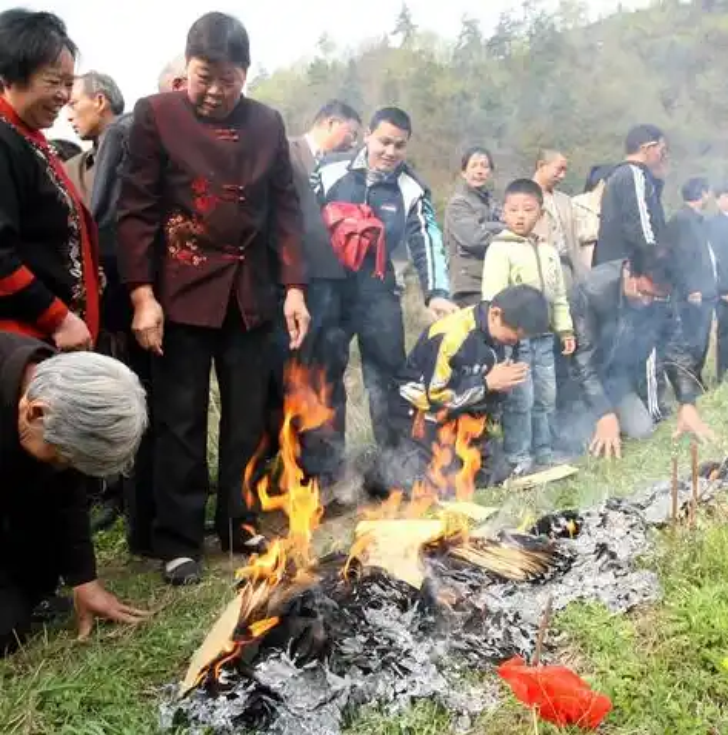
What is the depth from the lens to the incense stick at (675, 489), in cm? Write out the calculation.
Edge pixels: (675, 455), (674, 523)
Real size across the line of sight ≈ 24.8 cm
Size in pixels = √((675 − 674)² + (523 − 455)²) = 68 px
Focal length ≈ 850 px
Depth = focal length × real size / size in pixels = 850 × 24.8 / 68 = 310.0 cm
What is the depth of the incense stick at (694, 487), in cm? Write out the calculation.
Edge pixels: (695, 443), (692, 524)
Real size across the line of sight ≈ 30.2 cm
Size in pixels = √((695 − 692)² + (524 − 443)²) = 81 px
Depth = focal length × real size / size in pixels = 850 × 30.2 / 81 = 316.9 cm
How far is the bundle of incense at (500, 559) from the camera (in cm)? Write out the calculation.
Edge pixels: (448, 553), (549, 565)
Real size across the line of sight ≈ 37.1 cm
Size in pixels = √((549 − 448)² + (565 − 553)²) = 102 px
Depth = focal length × real size / size in pixels = 850 × 37.1 / 102 = 309.2 cm
